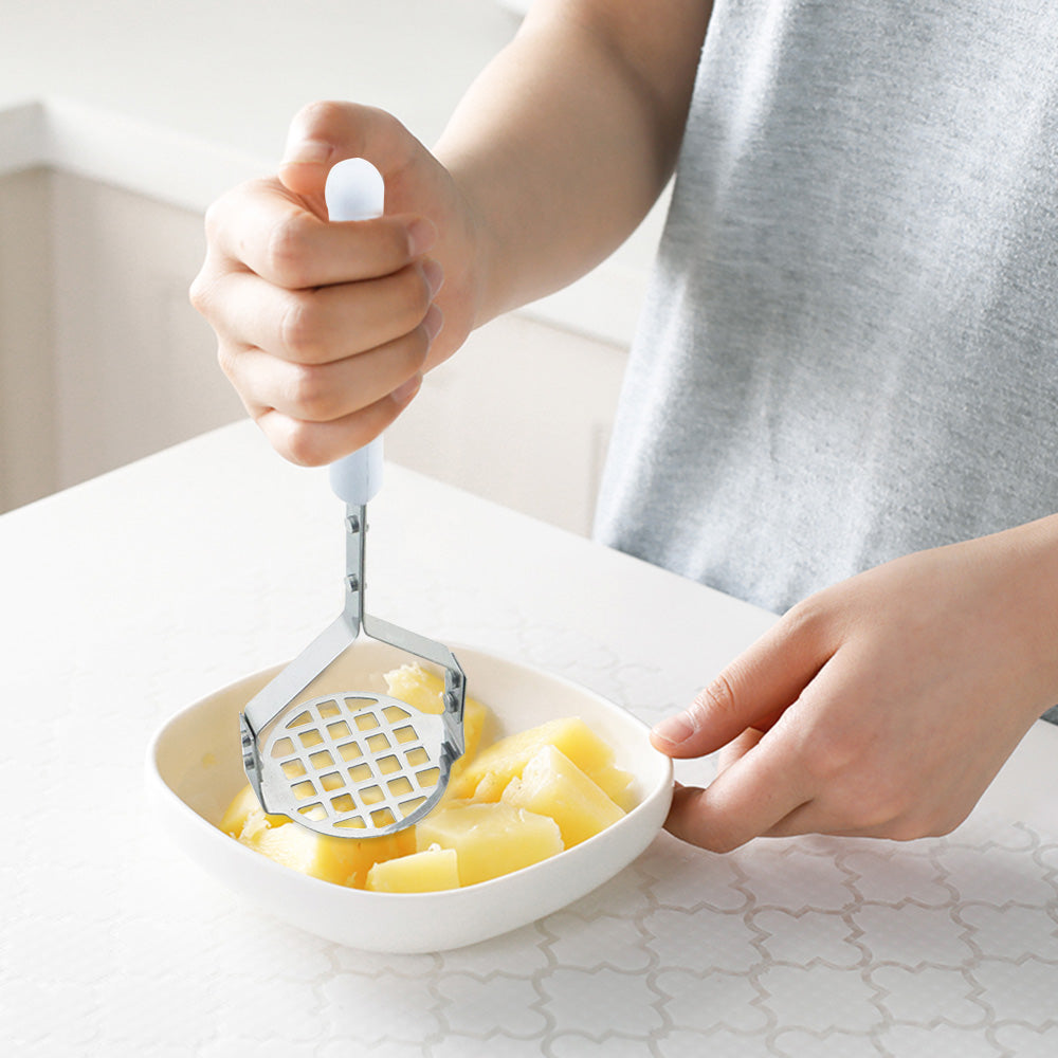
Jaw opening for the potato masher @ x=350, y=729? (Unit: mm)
63 mm
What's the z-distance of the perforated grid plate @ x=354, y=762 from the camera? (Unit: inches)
27.8 in
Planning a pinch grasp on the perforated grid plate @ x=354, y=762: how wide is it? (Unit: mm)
64 mm
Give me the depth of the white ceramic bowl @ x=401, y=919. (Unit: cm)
62.9 cm
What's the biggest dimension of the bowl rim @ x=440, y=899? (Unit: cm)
16.0 cm
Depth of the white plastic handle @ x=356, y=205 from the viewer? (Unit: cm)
63.2 cm
